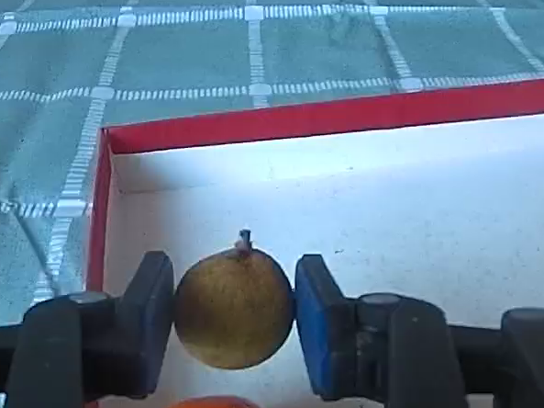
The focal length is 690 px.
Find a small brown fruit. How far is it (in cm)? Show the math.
Pixel: (235, 300)
Endpoints: (184, 345), (283, 273)
Apparent span = sqrt((283 - 184)^2 + (345 - 273)^2) = 122 px
True span ≈ 2.6 cm
Depth = focal length * true span / apparent span = 690 * 2.6 / 122 = 14.7 cm
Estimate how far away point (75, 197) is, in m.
0.311
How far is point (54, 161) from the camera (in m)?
0.338
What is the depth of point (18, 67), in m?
0.433
